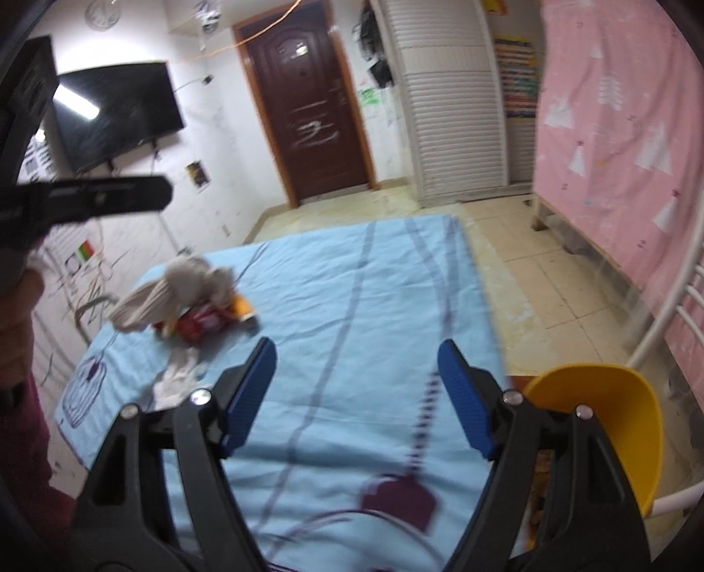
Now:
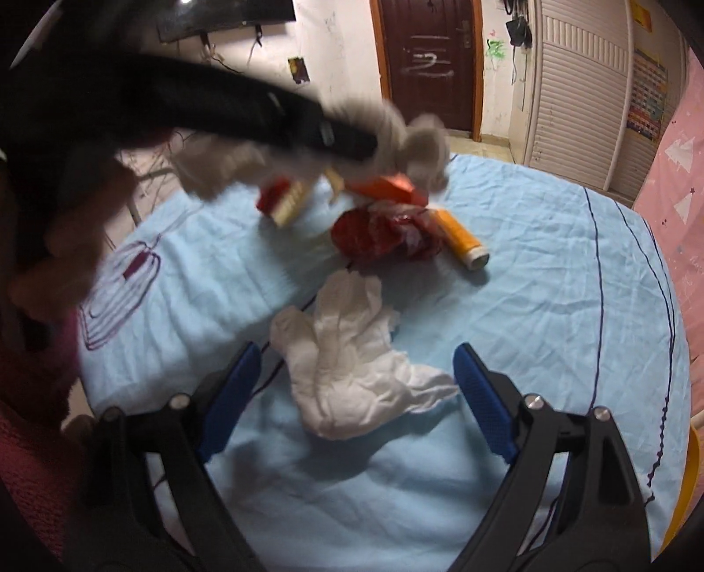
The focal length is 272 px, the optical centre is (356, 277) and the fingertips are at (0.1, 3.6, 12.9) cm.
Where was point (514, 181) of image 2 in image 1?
[304, 249]
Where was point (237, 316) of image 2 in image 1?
[143, 385]
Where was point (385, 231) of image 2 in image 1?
[195, 324]
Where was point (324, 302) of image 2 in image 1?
[168, 366]
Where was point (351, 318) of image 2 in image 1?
[182, 371]
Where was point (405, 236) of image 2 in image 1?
[205, 323]
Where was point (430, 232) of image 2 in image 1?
[223, 315]
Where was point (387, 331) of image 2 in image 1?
[192, 372]
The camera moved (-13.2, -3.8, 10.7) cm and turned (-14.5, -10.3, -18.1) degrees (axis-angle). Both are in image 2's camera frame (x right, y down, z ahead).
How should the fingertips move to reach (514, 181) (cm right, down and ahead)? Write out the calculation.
Match in image 1: (304, 249)
Lens distortion: too large to triangulate
Estimated depth ~ 22.0 cm
Right of the camera ~ 15.3 cm
Down from the camera ~ -9.3 cm
From the fingertips = (right, down, depth) - fingertips = (15.3, -9.3, 22.0) - (0.1, 3.6, 12.9) = (15.2, -12.9, 9.1) cm
Between the fingers? no
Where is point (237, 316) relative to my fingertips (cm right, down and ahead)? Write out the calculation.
Match in image 1: (143, 385)
Lens distortion: too large to triangulate
Estimated depth ~ 15.5 cm
Right of the camera ~ -7.3 cm
Down from the camera ~ 2.4 cm
From the fingertips = (right, down, depth) - fingertips = (-7.3, 2.4, 15.5) - (0.1, 3.6, 12.9) = (-7.4, -1.2, 2.6) cm
Between the fingers? no
